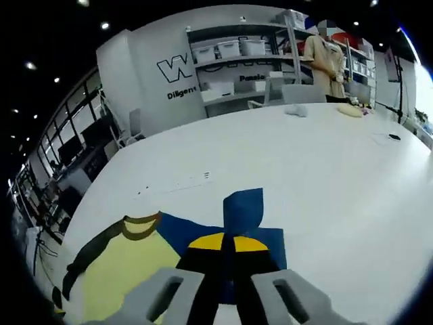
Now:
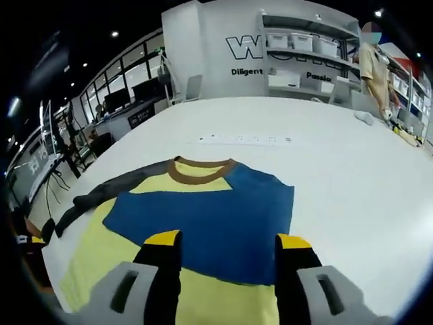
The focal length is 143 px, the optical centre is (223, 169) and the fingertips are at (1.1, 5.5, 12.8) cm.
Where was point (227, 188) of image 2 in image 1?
[160, 238]
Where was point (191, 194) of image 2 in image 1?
[140, 248]
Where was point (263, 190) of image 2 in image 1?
[185, 235]
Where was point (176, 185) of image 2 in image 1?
[128, 242]
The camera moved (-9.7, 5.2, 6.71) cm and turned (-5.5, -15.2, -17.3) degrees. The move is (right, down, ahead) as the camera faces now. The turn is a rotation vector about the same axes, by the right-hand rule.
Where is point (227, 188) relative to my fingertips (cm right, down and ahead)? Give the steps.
Match in image 1: (160, 238)
Lens distortion: too large to triangulate
Estimated depth ≈ 22.2 cm
Right of the camera = (x - centre x) * depth / focal length = (227 - 223) * 22.2 / 143 = 0.6 cm
Down from the camera = (y - centre y) * depth / focal length = (188 - 169) * 22.2 / 143 = 2.9 cm
Offset = (right, down, depth) - fingertips = (0.6, 2.9, 22.2) - (1.1, 5.5, 12.8) = (-0.5, -2.6, 9.4) cm
Is that point where the fingertips would close? no
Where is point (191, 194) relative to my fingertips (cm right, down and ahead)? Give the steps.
Match in image 1: (140, 248)
Lens distortion: too large to triangulate
Estimated depth ≈ 22.0 cm
Right of the camera ≈ -5.2 cm
Down from the camera ≈ 4.0 cm
Offset = (right, down, depth) - fingertips = (-5.2, 4.0, 22.0) - (1.1, 5.5, 12.8) = (-6.3, -1.5, 9.2) cm
Is that point where the fingertips would close? no
